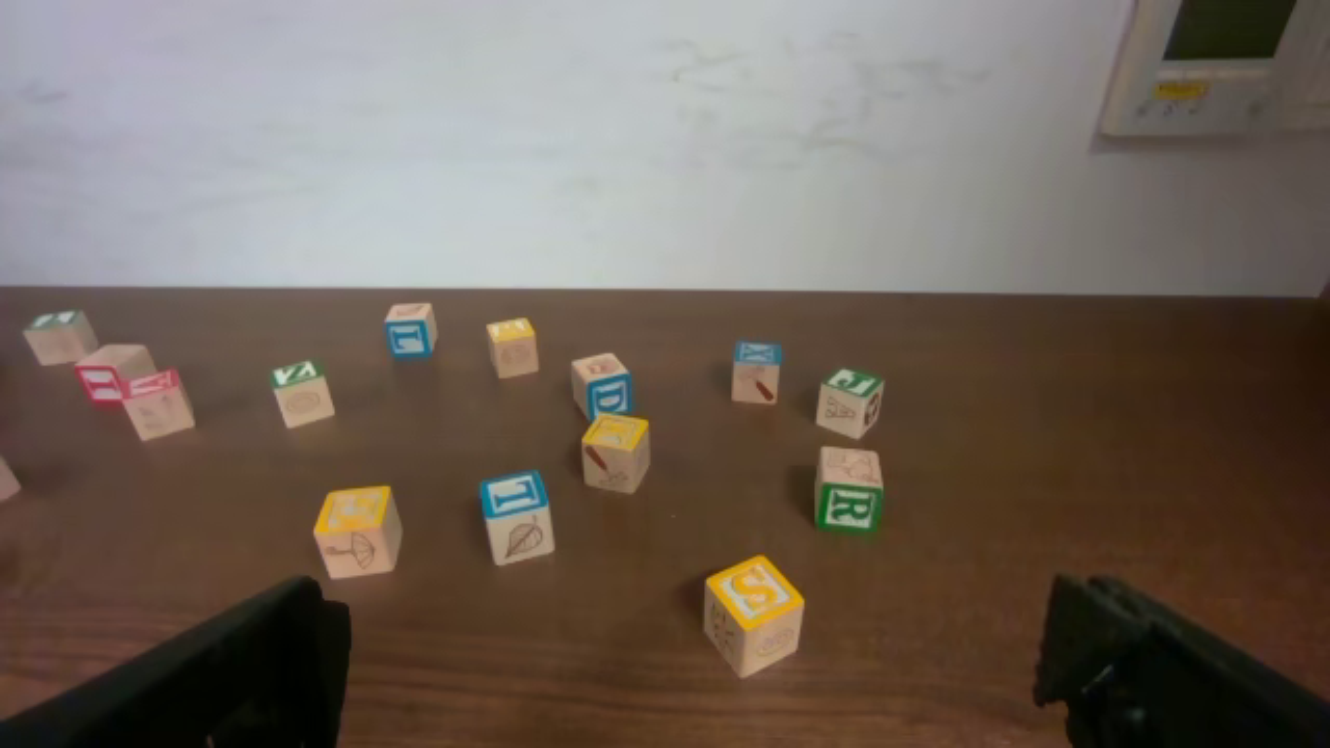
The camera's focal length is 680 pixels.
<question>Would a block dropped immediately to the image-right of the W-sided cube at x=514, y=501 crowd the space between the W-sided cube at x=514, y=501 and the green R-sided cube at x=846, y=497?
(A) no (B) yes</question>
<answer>B</answer>
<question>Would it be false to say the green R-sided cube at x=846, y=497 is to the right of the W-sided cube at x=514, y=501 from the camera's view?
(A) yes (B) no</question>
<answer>B</answer>
